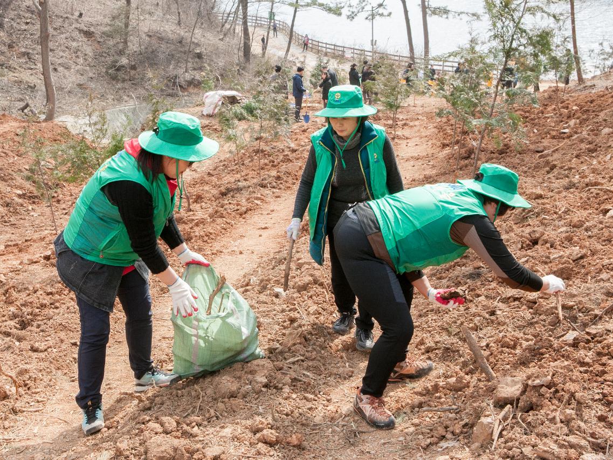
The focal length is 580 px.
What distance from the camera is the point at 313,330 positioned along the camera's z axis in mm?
3863

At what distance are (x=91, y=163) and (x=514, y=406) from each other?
221 inches

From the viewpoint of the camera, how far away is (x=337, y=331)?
153 inches

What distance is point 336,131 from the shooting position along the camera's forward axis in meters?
3.31

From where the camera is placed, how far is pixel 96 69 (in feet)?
64.6

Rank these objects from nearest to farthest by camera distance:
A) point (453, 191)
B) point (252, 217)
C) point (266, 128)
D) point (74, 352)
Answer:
point (453, 191) < point (74, 352) < point (252, 217) < point (266, 128)

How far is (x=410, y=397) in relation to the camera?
3.18m

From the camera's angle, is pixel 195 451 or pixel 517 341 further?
pixel 517 341

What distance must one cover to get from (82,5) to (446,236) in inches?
949

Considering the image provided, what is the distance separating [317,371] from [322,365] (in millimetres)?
67

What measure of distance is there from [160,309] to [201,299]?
6.02 feet

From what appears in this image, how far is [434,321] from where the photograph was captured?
13.0 ft

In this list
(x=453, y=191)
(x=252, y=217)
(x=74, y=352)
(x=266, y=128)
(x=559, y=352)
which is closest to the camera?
(x=453, y=191)

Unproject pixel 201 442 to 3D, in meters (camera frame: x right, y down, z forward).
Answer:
(-0.50, 1.00, 2.75)

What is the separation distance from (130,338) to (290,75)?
14.1 m

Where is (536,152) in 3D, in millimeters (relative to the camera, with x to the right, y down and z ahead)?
(2781, -938, 7112)

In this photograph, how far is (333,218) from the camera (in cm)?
352

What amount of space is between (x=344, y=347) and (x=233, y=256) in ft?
8.66

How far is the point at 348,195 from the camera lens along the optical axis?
11.3 ft

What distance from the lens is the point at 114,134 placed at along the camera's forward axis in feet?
22.9

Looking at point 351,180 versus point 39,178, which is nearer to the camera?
point 351,180

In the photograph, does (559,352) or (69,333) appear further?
(69,333)

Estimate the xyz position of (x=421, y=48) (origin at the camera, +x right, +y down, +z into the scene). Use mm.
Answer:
(5694, -8990, 29075)
